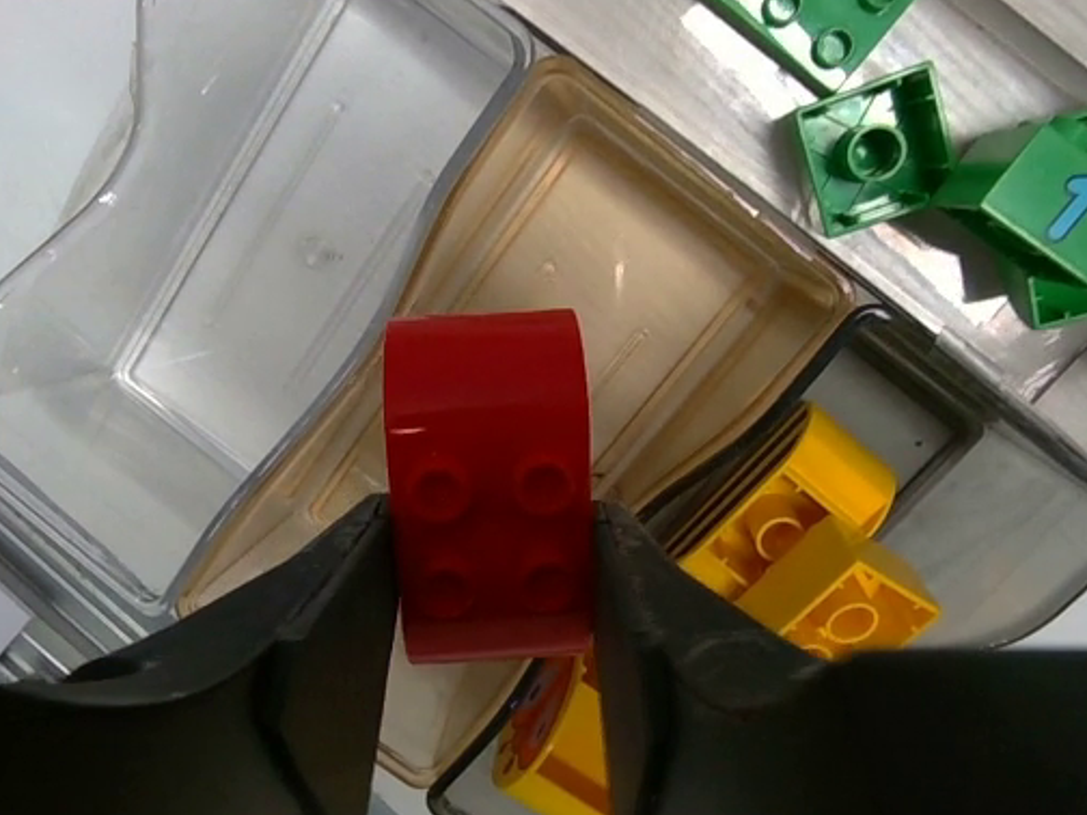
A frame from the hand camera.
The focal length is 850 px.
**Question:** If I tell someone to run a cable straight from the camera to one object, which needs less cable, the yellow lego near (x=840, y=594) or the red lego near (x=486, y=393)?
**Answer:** the red lego

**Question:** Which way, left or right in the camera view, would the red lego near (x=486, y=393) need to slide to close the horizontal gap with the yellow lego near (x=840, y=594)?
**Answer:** right

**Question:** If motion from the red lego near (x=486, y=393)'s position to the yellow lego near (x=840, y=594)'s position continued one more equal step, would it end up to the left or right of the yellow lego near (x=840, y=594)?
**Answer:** right

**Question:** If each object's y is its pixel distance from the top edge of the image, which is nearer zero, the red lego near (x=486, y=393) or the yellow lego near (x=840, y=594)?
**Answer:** the red lego

